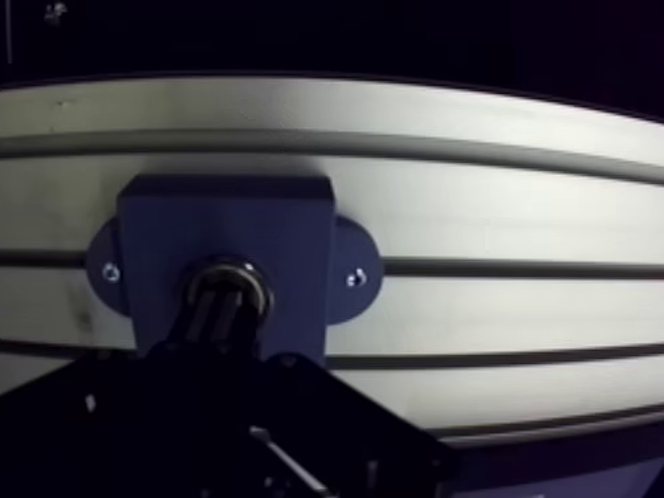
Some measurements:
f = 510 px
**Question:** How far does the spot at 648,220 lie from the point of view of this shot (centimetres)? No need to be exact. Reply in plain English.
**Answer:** The z-distance from the camera to the spot at 648,220 is 21 cm.

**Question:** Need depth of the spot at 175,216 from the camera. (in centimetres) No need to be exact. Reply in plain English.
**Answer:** From where the picture was taken, the spot at 175,216 is about 17 cm away.

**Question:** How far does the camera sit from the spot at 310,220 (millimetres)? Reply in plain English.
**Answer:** The range from the camera to the spot at 310,220 is 171 mm.

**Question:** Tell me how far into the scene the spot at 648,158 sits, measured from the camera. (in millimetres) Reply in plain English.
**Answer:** Looking through the camera, the spot at 648,158 is about 195 mm away.

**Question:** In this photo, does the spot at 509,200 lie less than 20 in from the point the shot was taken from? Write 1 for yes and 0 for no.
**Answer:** 1

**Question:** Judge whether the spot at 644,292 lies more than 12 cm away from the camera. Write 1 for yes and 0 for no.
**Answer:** 1

